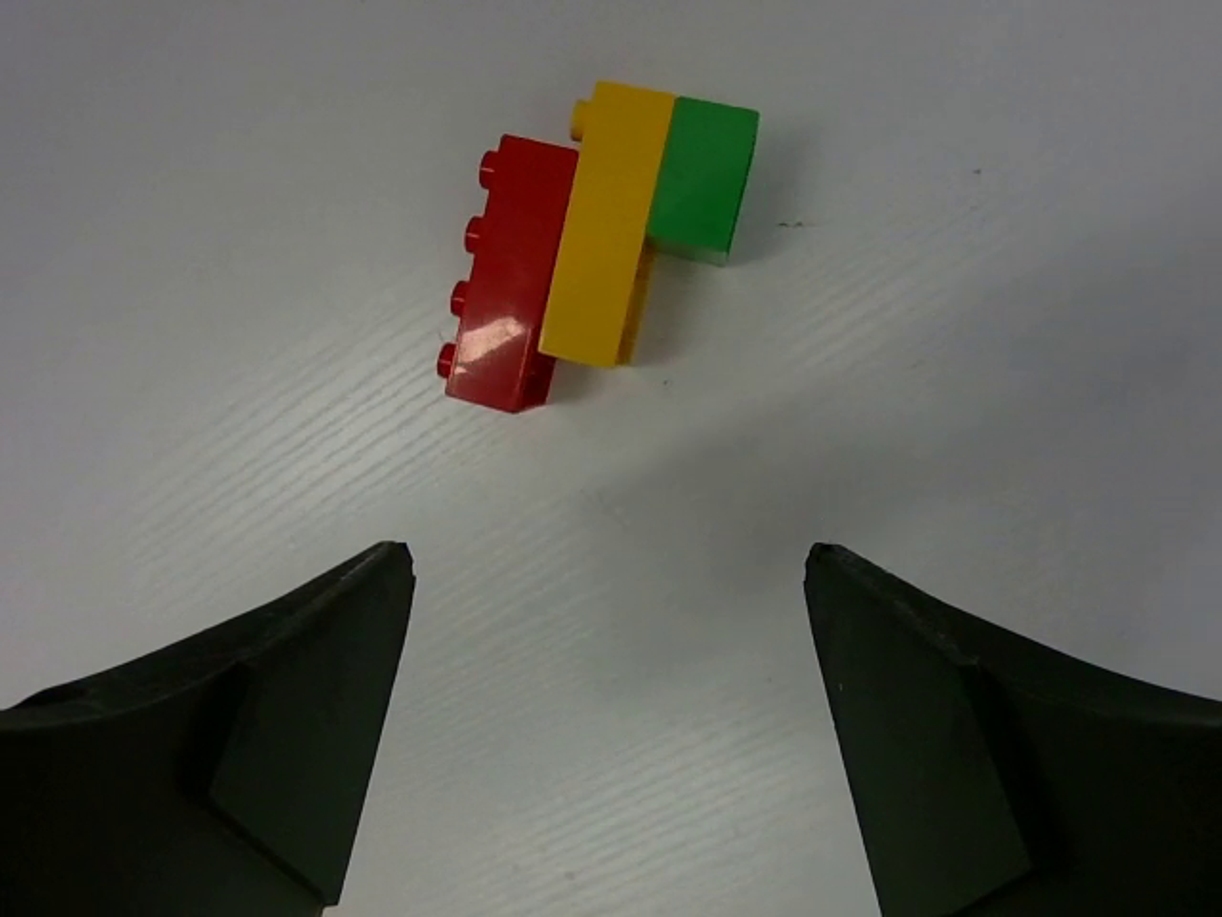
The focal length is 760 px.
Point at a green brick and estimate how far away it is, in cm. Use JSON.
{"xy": [711, 142], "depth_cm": 16.9}
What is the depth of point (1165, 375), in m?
0.189
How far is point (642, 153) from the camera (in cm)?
17.1
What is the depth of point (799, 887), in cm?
22.1
